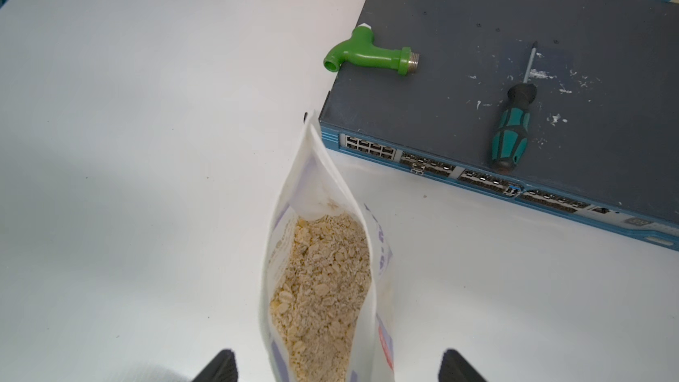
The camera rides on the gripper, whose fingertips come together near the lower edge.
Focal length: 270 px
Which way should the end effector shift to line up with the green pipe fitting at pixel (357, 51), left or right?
Right
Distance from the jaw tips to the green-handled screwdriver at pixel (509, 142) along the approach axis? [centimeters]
19.6 centimeters
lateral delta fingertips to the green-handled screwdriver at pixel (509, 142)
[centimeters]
16.2 centimeters right
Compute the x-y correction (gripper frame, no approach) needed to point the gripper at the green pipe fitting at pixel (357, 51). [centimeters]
2.1 centimeters right; 9.7 centimeters up
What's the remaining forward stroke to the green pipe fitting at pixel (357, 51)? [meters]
0.290 meters
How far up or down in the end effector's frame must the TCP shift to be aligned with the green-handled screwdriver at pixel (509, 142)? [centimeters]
2.3 centimeters up
